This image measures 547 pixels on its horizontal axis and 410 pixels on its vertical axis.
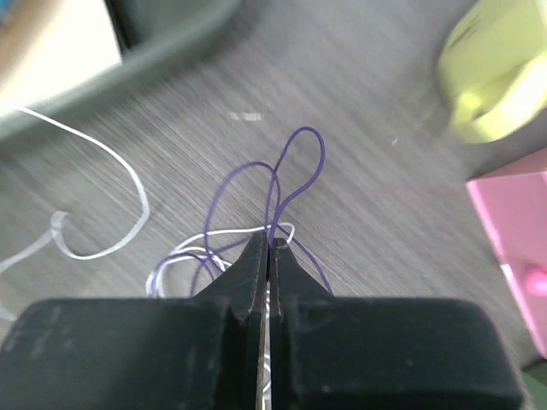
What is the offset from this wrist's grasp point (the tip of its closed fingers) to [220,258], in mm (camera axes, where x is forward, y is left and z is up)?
(99, 38, -22)

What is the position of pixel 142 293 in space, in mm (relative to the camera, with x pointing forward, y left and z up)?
(247, 98, -66)

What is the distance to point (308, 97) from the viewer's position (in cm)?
24.8

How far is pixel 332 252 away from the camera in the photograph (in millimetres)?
250

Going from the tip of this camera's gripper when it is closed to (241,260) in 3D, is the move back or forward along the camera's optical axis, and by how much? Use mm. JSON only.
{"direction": "back", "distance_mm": 40}

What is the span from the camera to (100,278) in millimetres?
246

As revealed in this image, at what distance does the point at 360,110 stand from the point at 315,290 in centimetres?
19.5

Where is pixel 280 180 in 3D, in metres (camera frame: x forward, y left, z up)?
(0.248, -0.004, 0.018)

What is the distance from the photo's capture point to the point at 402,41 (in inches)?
9.80

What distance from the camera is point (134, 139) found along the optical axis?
9.67 inches

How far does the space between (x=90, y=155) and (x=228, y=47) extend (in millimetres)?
130

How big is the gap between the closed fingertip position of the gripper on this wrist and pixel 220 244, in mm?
106

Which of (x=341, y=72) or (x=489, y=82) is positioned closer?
(x=489, y=82)

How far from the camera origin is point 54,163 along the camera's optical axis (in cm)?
24.4

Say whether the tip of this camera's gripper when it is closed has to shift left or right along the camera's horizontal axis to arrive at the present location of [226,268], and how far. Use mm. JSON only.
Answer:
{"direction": "left", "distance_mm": 33}

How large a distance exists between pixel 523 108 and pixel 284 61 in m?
0.156

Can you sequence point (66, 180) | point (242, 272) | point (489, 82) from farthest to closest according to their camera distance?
point (66, 180) → point (489, 82) → point (242, 272)

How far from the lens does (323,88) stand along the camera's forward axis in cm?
24.8

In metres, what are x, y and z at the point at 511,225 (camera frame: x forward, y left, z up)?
(0.224, -0.160, -0.014)

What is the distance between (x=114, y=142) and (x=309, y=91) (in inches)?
5.88

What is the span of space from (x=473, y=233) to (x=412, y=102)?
4.33 inches

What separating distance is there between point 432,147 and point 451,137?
0.016 m

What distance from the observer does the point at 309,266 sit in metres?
0.250

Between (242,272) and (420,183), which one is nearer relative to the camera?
(242,272)

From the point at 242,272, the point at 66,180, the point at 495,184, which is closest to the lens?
the point at 242,272

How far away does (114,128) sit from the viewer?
0.804ft

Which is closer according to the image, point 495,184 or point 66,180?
point 495,184
